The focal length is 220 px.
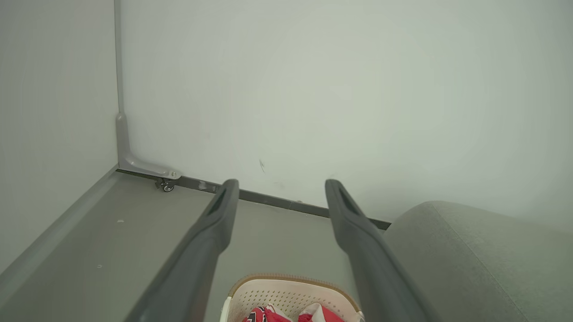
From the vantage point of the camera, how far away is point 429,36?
2.054ft

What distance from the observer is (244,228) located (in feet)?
2.56

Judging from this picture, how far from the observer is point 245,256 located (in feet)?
2.26

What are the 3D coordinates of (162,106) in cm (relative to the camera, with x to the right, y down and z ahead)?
(-41.1, -21.4, 70.9)

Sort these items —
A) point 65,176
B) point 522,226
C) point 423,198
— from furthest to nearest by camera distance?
1. point 423,198
2. point 522,226
3. point 65,176

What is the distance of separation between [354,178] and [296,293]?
20.32 inches

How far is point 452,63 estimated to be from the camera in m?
0.67

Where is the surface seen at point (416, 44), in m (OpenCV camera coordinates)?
(0.394, -0.385, 0.637)

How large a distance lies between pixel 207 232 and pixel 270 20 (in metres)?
0.69

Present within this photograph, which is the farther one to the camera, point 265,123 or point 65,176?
point 265,123

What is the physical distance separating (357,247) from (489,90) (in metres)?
0.97

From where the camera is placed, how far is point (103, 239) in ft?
1.91

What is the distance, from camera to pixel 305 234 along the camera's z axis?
2.805 feet

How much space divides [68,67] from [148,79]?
0.23m

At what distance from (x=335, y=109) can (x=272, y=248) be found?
1.720 ft

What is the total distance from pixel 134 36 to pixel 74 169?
16.10 inches

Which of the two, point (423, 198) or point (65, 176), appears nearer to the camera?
point (65, 176)

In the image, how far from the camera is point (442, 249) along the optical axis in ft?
1.73

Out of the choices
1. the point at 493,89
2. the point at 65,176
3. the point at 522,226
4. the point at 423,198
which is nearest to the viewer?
the point at 65,176

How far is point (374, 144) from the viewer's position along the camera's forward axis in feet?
2.64

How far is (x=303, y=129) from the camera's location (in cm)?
76.7

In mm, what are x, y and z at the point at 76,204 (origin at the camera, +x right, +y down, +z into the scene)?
(-582, 94, 577)

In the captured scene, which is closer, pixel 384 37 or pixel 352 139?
pixel 384 37
